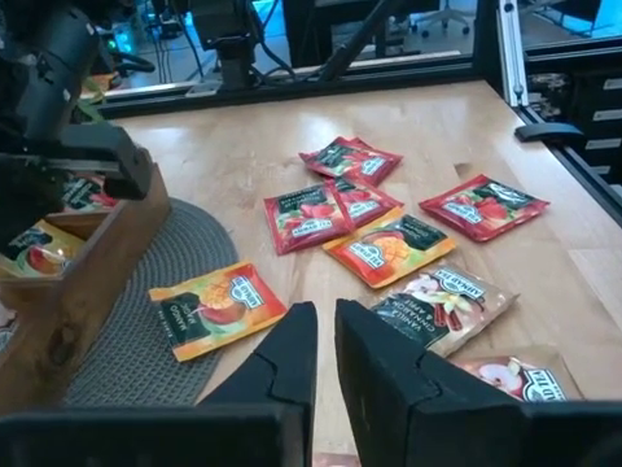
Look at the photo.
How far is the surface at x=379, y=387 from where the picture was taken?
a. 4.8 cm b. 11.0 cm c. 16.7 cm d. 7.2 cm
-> d
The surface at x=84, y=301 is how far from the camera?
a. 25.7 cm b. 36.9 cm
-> a
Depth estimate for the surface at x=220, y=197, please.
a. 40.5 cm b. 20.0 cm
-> a
